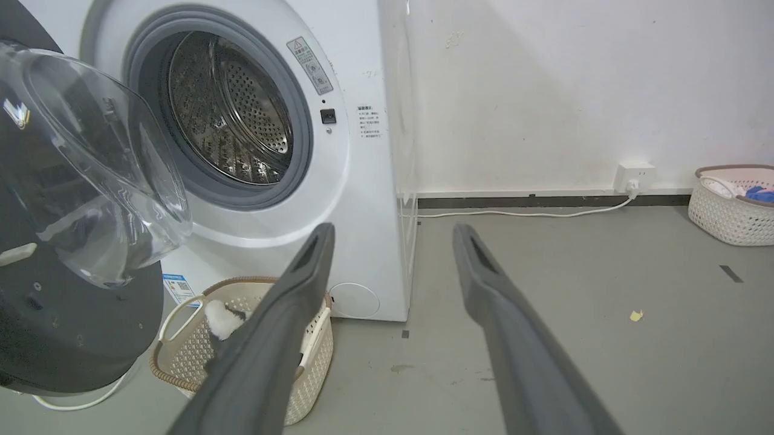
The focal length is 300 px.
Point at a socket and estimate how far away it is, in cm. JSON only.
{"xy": [638, 171], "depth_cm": 88.6}
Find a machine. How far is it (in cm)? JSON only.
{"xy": [294, 107], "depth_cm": 45.7}
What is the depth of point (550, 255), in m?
0.833
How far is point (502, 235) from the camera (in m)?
0.929
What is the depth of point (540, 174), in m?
0.978
